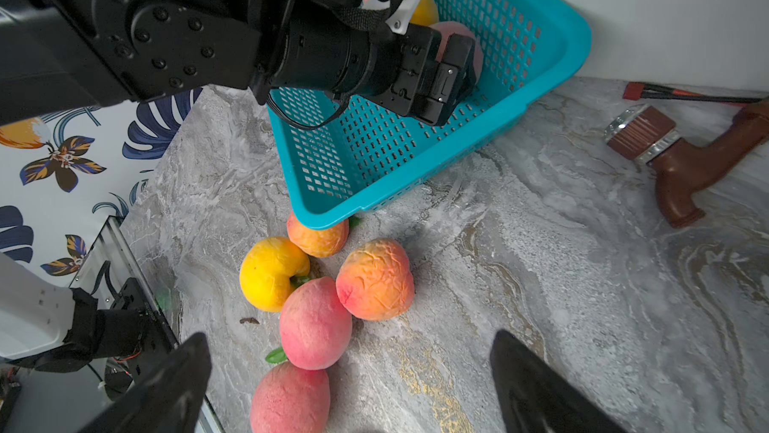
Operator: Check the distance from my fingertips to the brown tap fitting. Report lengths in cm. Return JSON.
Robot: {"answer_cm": 26.9}
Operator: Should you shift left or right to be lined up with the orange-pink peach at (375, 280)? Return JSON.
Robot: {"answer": "right"}
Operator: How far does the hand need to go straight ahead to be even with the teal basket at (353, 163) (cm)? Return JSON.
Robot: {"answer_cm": 28.6}
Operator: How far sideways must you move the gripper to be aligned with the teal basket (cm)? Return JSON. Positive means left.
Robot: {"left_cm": 0.3}
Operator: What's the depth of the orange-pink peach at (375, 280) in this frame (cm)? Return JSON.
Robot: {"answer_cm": 25.0}
